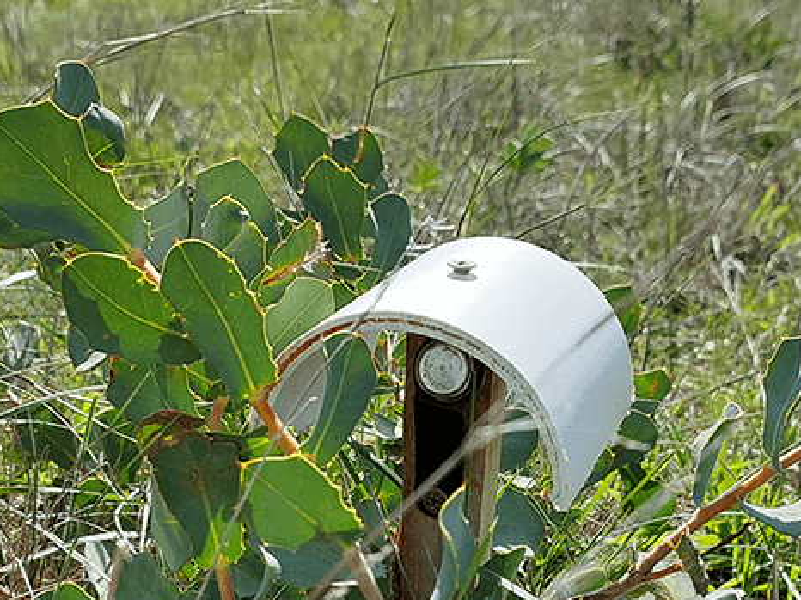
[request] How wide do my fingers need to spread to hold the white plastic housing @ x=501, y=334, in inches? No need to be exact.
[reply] 3
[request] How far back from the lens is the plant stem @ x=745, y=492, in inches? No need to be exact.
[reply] 21
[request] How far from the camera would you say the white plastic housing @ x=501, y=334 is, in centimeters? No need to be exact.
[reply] 49
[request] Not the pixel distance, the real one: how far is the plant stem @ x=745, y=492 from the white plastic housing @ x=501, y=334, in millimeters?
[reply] 94
